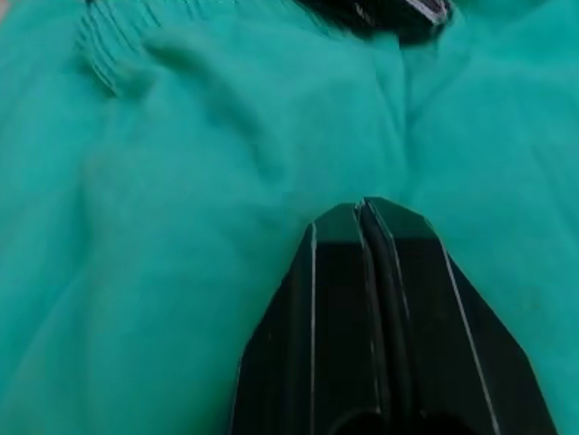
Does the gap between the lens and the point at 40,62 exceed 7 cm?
yes

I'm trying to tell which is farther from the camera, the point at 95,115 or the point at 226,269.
The more distant is the point at 95,115.

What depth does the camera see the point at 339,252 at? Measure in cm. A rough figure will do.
The camera is 7 cm from the point at 339,252.

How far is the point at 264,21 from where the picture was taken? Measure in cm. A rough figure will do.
Depth: 14 cm.

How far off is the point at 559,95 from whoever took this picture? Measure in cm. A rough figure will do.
The point at 559,95 sits about 12 cm away.

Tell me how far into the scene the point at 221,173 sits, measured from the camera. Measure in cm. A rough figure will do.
Close to 11 cm.

